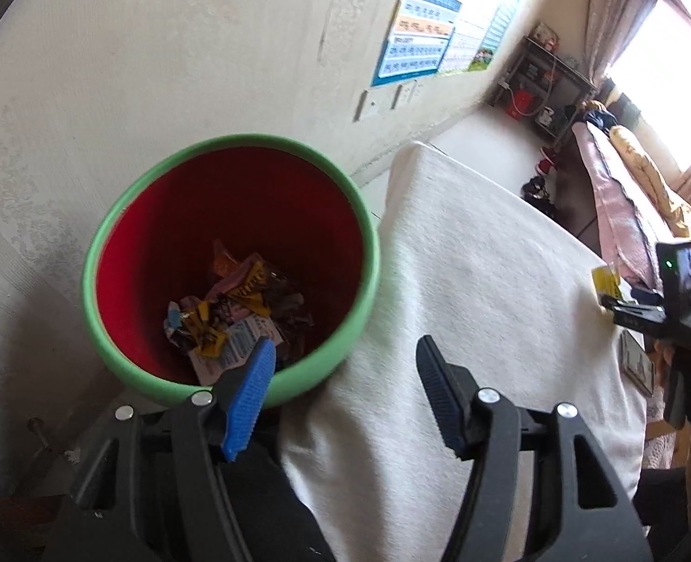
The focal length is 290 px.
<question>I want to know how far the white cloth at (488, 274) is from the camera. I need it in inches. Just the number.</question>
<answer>10.6</answer>
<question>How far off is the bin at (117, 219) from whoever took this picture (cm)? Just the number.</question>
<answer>19.0</answer>
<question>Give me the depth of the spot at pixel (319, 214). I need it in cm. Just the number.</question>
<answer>27.7</answer>
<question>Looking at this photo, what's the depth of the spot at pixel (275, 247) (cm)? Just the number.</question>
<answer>34.2</answer>
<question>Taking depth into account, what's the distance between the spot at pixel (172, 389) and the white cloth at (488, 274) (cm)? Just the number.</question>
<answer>28.7</answer>
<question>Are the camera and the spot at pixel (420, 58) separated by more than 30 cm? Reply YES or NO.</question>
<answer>YES.</answer>
